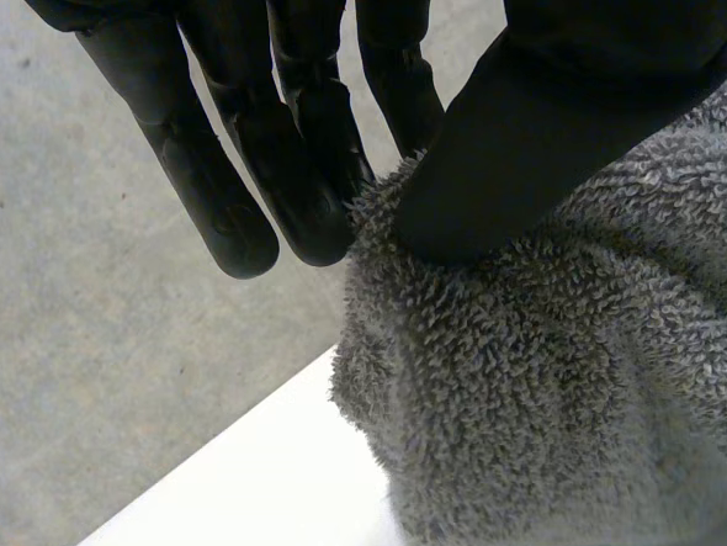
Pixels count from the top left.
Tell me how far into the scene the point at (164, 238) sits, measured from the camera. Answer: Approx. 60.8 centimetres.
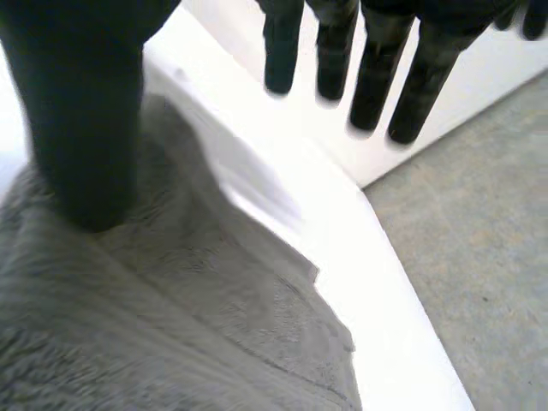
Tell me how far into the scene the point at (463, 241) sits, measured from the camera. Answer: Approx. 64.1 centimetres.
